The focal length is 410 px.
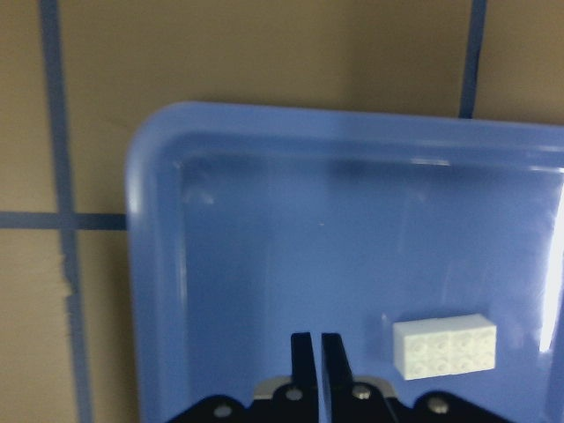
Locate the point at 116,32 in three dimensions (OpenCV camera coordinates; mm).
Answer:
(-91, -98, 220)

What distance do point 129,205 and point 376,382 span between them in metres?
0.147

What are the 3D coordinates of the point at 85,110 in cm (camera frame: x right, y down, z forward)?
(-11.0, -5.7, 22.6)

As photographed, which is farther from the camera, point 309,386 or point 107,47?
point 107,47

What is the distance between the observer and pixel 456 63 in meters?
0.252

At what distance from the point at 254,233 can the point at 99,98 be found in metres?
0.116

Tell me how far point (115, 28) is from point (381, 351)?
0.258m

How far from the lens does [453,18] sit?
0.809ft

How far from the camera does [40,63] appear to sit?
0.218 meters

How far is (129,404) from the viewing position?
264 millimetres

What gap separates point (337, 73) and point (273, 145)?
0.194 feet

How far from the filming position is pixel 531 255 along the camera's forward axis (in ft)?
0.934

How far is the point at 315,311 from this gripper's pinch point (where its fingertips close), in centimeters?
10.9

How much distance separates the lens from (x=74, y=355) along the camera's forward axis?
0.252 metres

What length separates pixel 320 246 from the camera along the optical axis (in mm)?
261

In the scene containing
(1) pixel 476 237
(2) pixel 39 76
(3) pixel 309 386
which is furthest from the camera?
(1) pixel 476 237

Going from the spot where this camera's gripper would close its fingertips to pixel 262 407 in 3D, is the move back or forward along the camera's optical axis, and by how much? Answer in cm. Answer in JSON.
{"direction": "back", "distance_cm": 4.8}

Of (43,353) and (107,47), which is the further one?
(43,353)

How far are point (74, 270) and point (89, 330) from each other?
3.9 centimetres

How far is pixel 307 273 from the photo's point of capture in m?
0.263

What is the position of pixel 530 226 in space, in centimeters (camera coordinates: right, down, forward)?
(16.9, 0.9, 28.0)

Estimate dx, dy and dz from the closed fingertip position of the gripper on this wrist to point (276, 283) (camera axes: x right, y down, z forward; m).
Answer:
(-0.018, -0.013, 0.101)

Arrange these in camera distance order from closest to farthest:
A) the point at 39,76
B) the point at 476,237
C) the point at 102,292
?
the point at 39,76 < the point at 102,292 < the point at 476,237

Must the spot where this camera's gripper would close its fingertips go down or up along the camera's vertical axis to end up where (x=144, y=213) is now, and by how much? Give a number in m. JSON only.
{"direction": "up", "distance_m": 0.057}

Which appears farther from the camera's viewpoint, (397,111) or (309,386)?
(397,111)

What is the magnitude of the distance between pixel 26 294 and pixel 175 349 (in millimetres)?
94

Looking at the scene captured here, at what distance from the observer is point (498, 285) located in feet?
0.937
